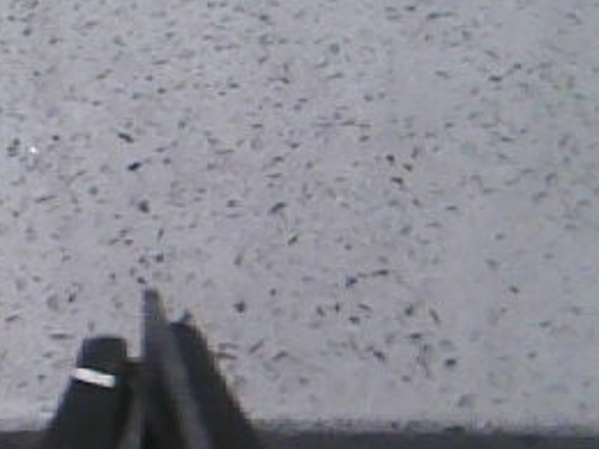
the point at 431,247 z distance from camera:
195 mm
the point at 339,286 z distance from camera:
188 mm
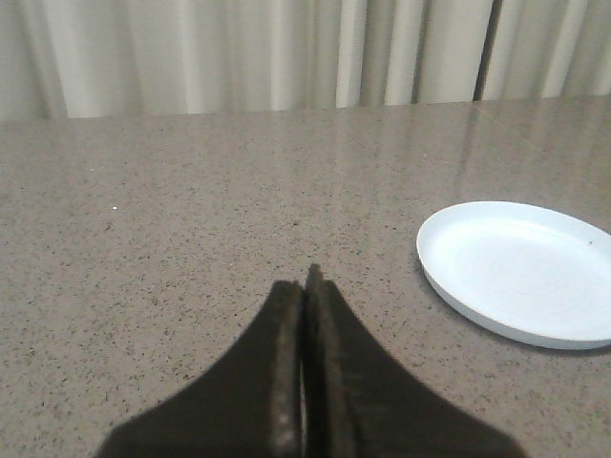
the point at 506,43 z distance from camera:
781 mm
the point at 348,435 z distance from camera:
64 mm
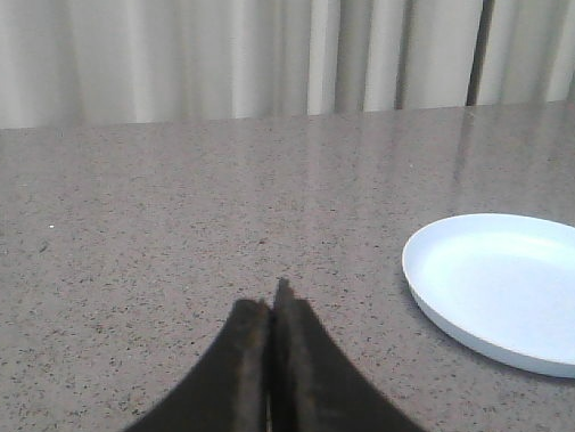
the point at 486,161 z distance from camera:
649 mm
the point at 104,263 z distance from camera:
441 mm
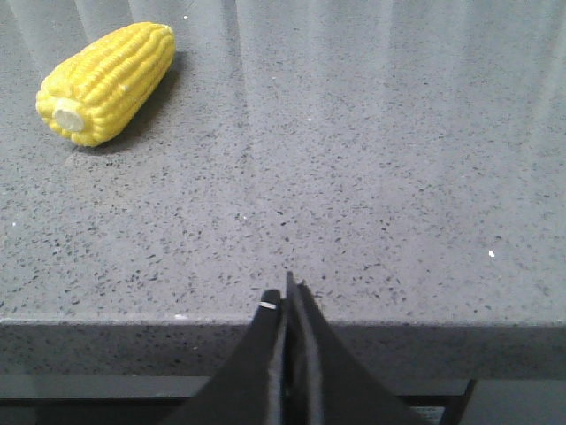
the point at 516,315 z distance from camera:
163 mm
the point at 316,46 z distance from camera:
409 mm
